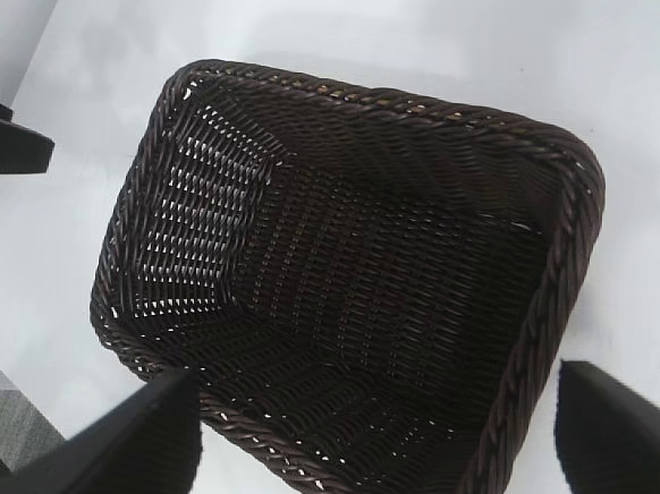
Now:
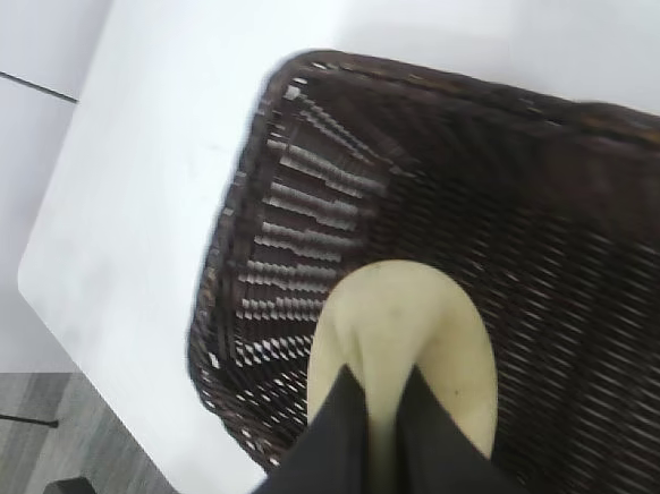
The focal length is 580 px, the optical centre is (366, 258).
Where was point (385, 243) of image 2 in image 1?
[267, 221]
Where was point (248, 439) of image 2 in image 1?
[139, 364]
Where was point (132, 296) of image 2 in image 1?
[47, 289]
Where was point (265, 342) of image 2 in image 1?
[162, 301]
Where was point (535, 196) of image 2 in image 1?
[375, 174]
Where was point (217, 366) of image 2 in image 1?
[116, 317]
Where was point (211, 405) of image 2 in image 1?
[108, 344]
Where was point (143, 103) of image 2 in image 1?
[64, 120]
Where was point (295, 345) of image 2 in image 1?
[188, 304]
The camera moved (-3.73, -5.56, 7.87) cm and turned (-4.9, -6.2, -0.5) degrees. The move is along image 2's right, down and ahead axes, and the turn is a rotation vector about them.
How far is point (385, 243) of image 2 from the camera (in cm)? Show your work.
Same point in image 1: (267, 221)
Lens distortion: small
Corrected for the turn = (267, 221) rotated by (4.9, 6.2, 0.5) degrees = (331, 171)
Disparity in y = 171 - 243 = -72 px
Pixels from centre = 171 - 258 = -87 px
Depth = (focal length * move down - pixels from centre * move ahead) / disparity = (580 * (-5.56) - (-87) * 7.87) / (-72) = (-3224.8 - (-684.69)) / (-72) = -2540.11 / (-72) = 35.3 cm
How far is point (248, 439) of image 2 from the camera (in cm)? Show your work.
Same point in image 1: (139, 364)
Lens distortion: small
Corrected for the turn = (139, 364) rotated by (4.9, 6.2, 0.5) degrees = (210, 309)
Disparity in y = 309 - 439 = -130 px
Pixels from centre = 309 - 258 = 51 px
Depth = (focal length * move down - pixels from centre * move ahead) / disparity = (580 * (-5.56) - 51 * 7.87) / (-130) = (-3224.8 - 401.37) / (-130) = -3626.17 / (-130) = 27.9 cm
